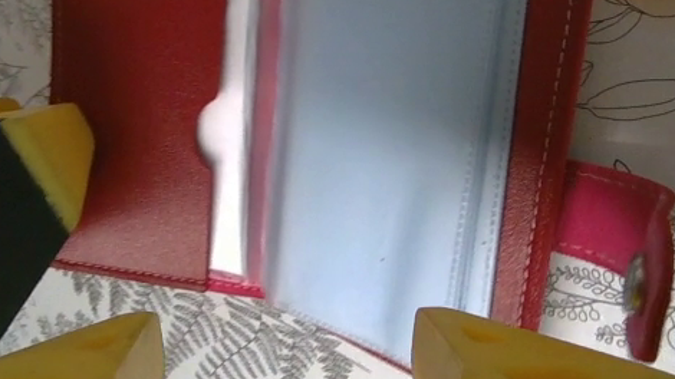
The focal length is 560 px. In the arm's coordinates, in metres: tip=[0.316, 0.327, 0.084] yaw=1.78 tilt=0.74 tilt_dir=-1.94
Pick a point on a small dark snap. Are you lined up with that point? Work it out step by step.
Small dark snap: at (634, 286)
Going straight down, the gripper lands at: (422, 253)
Gap right in the image ~ 0.045 m
Gap up in the image ~ 0.001 m
Image right, in the arm's axes = (cos(yaw), sin(yaw)) = (cos(1.78), sin(1.78)) = (-0.208, 0.978)
Image up, in the arm's axes = (-sin(yaw), cos(yaw)) = (-0.978, -0.208)
Move = gap right * image right + gap up * image up = 0.045 * (-0.208, 0.978) + 0.001 * (-0.978, -0.208) = (-0.010, 0.044) m
Goal = tip + move = (0.316, 0.327) + (-0.010, 0.044) = (0.306, 0.371) m
Distance to move = sqrt((-0.010)**2 + 0.044**2) = 0.045 m
Lined up (within 0.02 m)? 0.045 >= 0.02, so no
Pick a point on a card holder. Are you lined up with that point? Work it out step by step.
Card holder: at (125, 108)
Going straight down, the gripper lands at: (422, 253)
Gap right in the image ~ -0.093 m
Gap up in the image ~ 0.036 m
Image right, in the arm's axes = (cos(yaw), sin(yaw)) = (cos(1.78), sin(1.78)) = (-0.208, 0.978)
Image up, in the arm's axes = (-sin(yaw), cos(yaw)) = (-0.978, -0.208)
Move = gap right * image right + gap up * image up = -0.093 * (-0.208, 0.978) + 0.036 * (-0.978, -0.208) = (-0.016, -0.098) m
Goal = tip + move = (0.316, 0.327) + (-0.016, -0.098) = (0.300, 0.229) m
Distance to move = sqrt((-0.016)**2 + (-0.098)**2) = 0.099 m
Lined up (within 0.02 m)? 0.099 >= 0.02, so no
